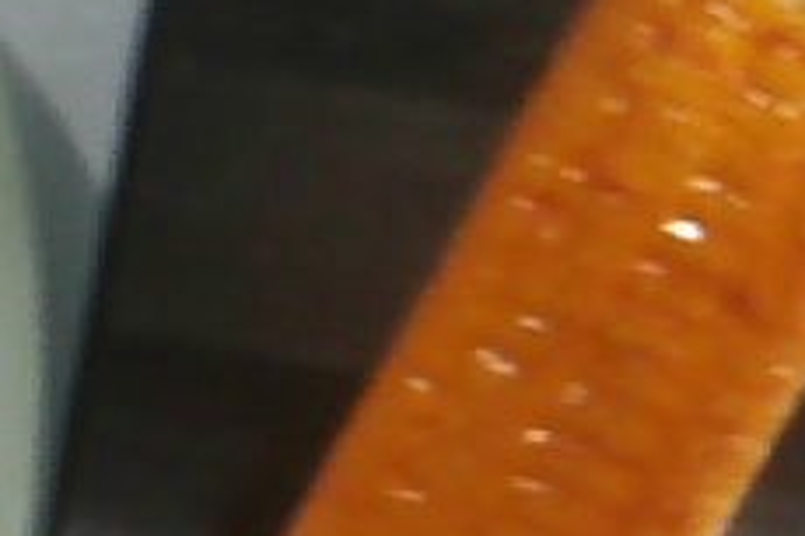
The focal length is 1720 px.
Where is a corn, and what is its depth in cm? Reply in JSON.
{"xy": [722, 155], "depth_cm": 15.0}
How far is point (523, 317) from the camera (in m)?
0.154
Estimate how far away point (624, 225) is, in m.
0.151
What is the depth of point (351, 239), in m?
0.195
